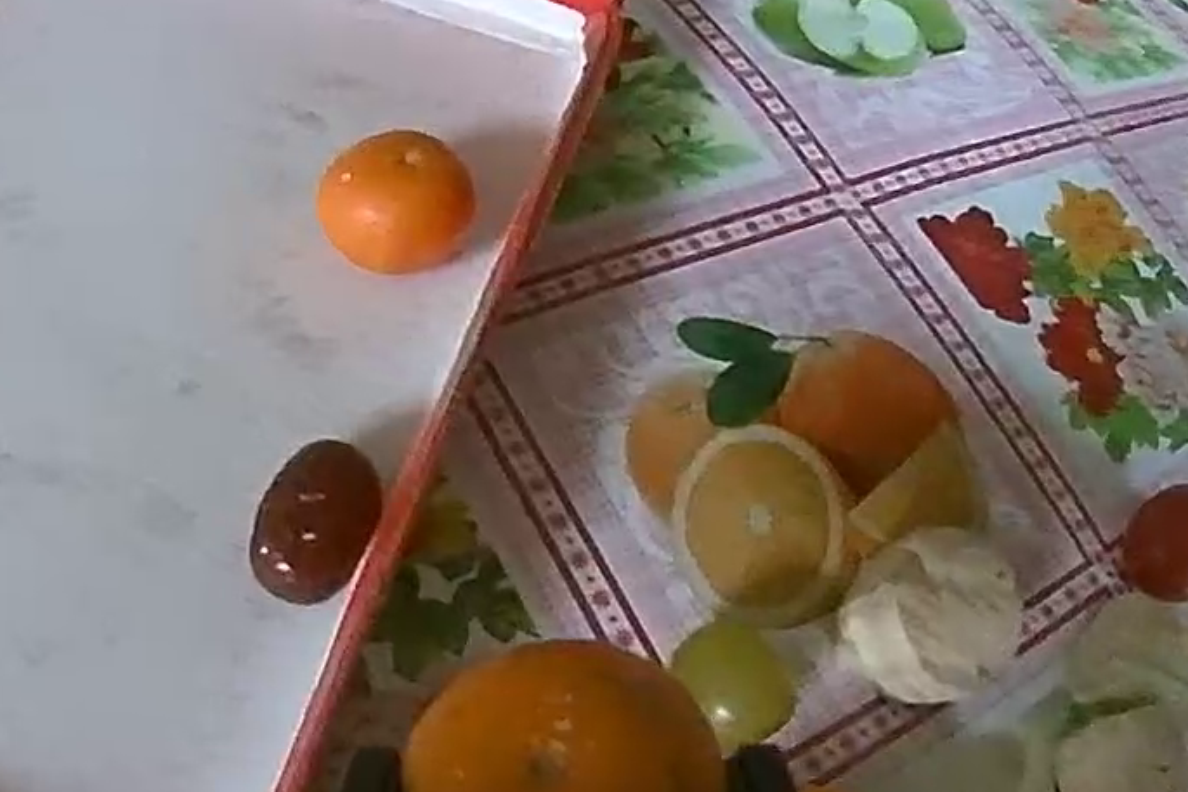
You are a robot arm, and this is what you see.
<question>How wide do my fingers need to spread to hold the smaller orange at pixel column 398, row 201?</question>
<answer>About 0.034 meters</answer>
